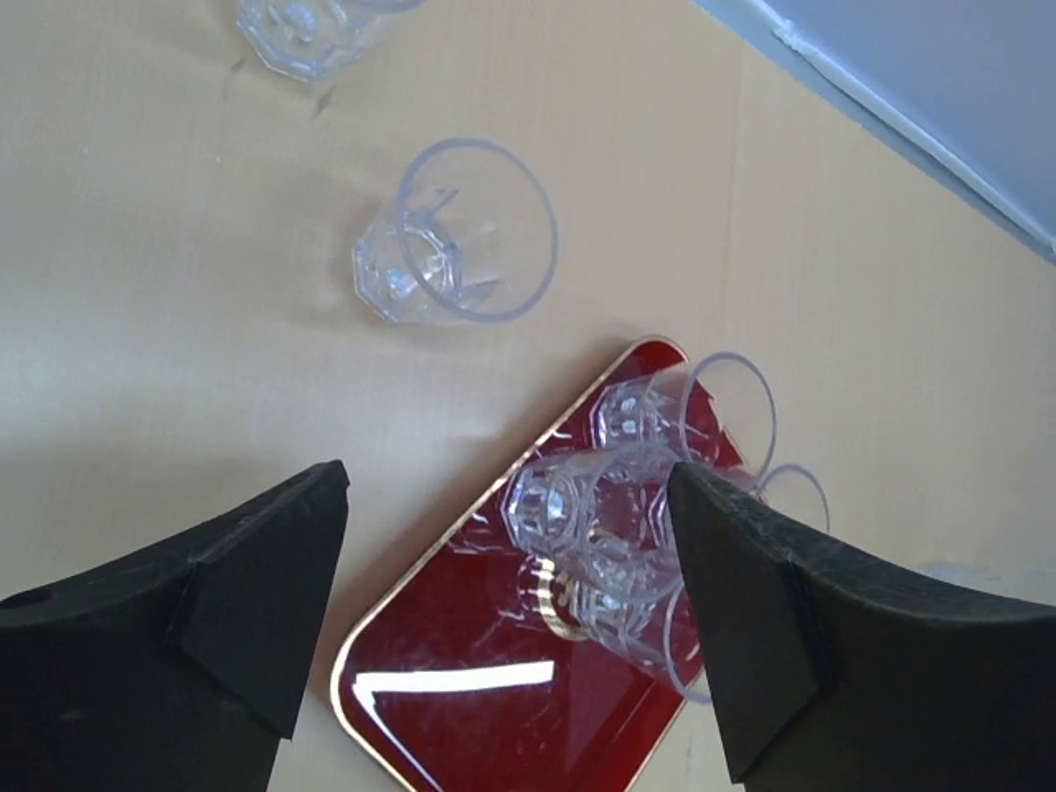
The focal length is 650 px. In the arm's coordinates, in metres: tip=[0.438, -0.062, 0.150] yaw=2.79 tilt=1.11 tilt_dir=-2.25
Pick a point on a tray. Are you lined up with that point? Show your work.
Tray: pixel (471, 685)
Where the gripper would land if it went straight down: (337, 479)
Error right in the picture: about 0.062 m
Error up in the picture: about -0.090 m
Picture right, in the arm's axes = (cos(yaw), sin(yaw)) = (cos(2.79), sin(2.79)) = (-0.939, 0.344)
Picture up, in the arm's axes = (-sin(yaw), cos(yaw)) = (-0.344, -0.939)
Move = error right * picture right + error up * picture up = 0.062 * (-0.939, 0.344) + (-0.090) * (-0.344, -0.939) = (-0.027, 0.106) m
Target = tip + move = (0.438, -0.062) + (-0.027, 0.106) = (0.411, 0.044) m
Length of the move = sqrt((-0.027)^2 + 0.106^2) = 0.109 m
Lined up (within 0.02 m)? 0.109 >= 0.02, so no
